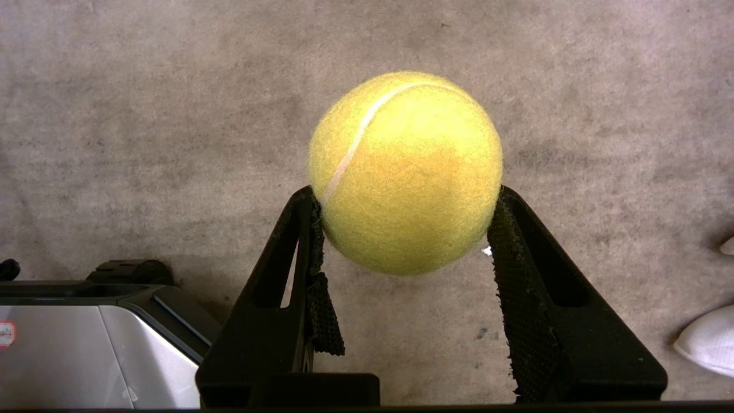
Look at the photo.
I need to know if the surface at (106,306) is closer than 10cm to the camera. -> nope
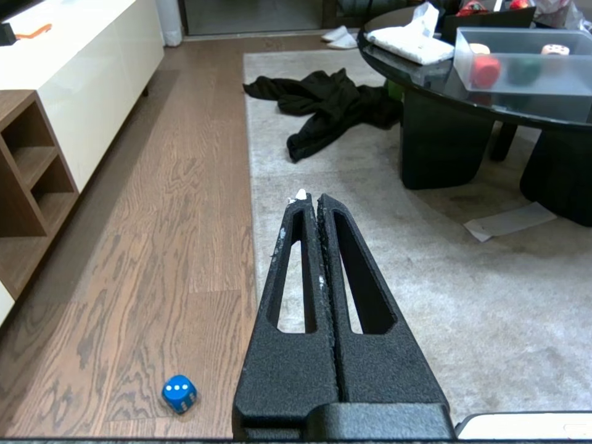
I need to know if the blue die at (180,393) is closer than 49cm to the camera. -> nope
